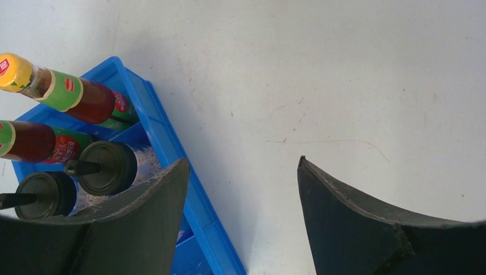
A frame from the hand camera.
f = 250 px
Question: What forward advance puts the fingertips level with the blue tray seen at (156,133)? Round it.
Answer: approximately 12 cm

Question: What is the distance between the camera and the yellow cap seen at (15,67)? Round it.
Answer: approximately 21 cm

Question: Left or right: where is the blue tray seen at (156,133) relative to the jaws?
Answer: left

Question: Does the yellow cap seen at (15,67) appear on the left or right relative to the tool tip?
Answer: left

